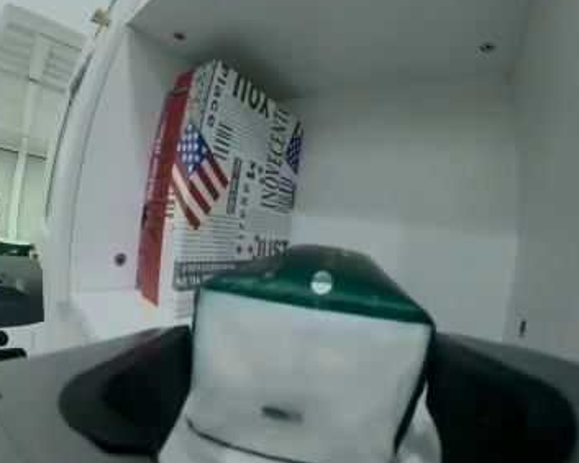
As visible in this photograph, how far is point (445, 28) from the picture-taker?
16.6 cm

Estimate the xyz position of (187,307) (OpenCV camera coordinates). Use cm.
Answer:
(-9.8, 7.4, 22.8)

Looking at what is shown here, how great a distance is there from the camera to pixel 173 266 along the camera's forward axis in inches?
8.71

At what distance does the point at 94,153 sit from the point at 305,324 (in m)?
0.277

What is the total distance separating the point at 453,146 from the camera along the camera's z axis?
0.771ft

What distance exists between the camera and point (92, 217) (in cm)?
22.9

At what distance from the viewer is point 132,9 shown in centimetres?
20.4

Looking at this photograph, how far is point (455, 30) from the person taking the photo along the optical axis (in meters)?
0.164

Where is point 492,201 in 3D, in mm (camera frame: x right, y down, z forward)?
(213, -29, 212)

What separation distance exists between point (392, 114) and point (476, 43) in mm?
127

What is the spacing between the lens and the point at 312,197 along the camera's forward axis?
337 mm

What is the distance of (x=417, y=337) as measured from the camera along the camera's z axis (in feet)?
0.273

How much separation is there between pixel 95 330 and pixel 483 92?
44.8cm

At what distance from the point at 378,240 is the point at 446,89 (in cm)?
20.4

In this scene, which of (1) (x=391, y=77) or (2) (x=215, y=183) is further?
(1) (x=391, y=77)

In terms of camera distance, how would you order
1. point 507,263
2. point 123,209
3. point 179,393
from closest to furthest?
1. point 179,393
2. point 507,263
3. point 123,209

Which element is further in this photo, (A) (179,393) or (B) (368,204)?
(B) (368,204)

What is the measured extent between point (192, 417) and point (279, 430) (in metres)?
0.051

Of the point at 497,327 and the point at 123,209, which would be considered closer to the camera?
the point at 497,327

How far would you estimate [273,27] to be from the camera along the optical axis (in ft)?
0.699

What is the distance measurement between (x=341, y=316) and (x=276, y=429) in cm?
5.4

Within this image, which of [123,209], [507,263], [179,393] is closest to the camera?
[179,393]

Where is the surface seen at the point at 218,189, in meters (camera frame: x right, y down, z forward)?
(-0.072, -0.042, 0.246)
